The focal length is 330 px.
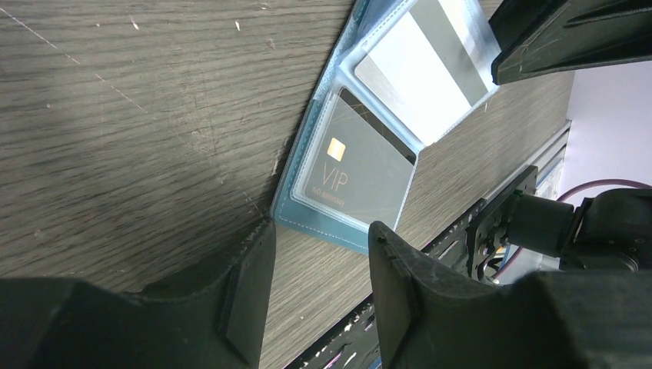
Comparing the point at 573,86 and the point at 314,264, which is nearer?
the point at 314,264

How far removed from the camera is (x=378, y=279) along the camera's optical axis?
114 mm

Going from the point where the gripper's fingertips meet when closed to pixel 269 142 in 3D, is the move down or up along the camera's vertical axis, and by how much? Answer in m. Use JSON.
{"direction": "up", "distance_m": 0.037}

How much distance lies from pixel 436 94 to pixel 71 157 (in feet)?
0.54

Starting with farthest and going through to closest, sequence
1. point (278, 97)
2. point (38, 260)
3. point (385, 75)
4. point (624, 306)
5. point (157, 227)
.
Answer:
point (385, 75), point (278, 97), point (157, 227), point (38, 260), point (624, 306)

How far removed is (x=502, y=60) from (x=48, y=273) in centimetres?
20.5

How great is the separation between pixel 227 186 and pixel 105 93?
0.170 feet

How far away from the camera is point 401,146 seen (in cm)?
19.6

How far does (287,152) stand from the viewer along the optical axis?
5.89 inches

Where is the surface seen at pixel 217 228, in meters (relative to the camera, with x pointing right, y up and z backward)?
(-0.043, -0.017, -0.134)

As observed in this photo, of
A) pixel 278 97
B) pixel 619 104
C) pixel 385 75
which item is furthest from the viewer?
pixel 619 104

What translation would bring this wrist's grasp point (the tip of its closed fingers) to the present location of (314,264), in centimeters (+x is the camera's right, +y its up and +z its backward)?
(-0.4, -2.4, -3.2)

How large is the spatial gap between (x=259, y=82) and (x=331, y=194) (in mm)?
62

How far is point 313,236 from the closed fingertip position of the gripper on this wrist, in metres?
0.03

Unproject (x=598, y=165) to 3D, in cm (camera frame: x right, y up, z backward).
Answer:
(48.0, 3.7, -57.8)

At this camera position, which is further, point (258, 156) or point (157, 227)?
point (258, 156)

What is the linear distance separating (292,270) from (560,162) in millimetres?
620

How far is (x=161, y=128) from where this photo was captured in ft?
0.36

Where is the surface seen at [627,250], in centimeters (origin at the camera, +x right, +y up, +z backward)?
(27.1, -5.8, -29.5)

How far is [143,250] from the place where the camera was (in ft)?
0.38

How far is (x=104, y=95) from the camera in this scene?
0.10m

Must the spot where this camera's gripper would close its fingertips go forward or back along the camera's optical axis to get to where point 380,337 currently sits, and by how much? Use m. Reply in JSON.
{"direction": "back", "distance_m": 0.037}

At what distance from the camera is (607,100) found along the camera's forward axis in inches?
20.75

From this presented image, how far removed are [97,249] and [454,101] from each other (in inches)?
7.18

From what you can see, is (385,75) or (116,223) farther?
(385,75)

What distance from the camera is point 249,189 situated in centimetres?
14.0

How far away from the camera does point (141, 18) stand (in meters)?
0.10
